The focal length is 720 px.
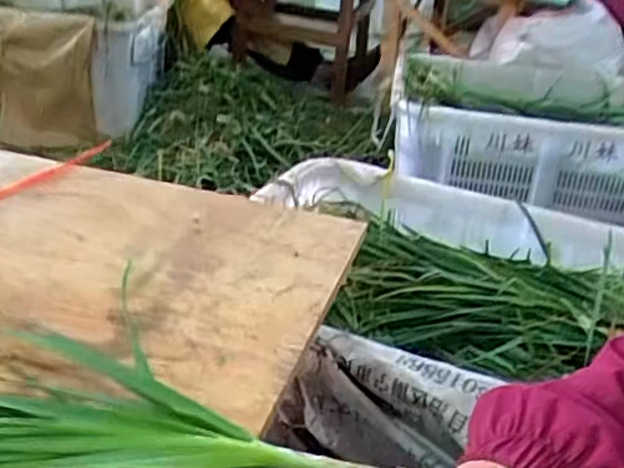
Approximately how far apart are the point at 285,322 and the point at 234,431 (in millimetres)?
132

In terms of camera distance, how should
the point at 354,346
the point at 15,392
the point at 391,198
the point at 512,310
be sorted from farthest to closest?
1. the point at 391,198
2. the point at 512,310
3. the point at 354,346
4. the point at 15,392

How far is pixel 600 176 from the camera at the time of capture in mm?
1340

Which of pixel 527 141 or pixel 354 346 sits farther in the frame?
pixel 527 141

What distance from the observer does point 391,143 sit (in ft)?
4.572

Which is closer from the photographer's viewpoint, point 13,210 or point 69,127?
point 13,210

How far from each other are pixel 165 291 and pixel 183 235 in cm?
8.6

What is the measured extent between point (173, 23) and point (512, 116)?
87.7 centimetres

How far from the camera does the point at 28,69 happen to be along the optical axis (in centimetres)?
164.8

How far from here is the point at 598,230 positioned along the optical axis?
0.991 metres

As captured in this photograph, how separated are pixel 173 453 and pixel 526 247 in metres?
0.766

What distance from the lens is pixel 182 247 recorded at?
581mm

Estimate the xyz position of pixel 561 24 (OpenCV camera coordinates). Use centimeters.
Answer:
(56.2, -47.4, 160.2)

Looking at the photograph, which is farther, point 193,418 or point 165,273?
point 165,273

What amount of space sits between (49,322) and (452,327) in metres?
0.528

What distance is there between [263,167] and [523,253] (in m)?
0.840

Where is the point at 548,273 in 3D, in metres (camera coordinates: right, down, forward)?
(0.336, 0.056, 1.004)

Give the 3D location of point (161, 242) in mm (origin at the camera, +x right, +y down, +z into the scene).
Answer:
(-120, 7, 582)

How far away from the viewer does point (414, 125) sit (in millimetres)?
1339

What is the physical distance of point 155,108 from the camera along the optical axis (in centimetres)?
184.3

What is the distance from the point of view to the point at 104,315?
19.17 inches

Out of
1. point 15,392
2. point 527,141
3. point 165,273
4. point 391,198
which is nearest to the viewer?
point 15,392

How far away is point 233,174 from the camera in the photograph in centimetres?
167.9
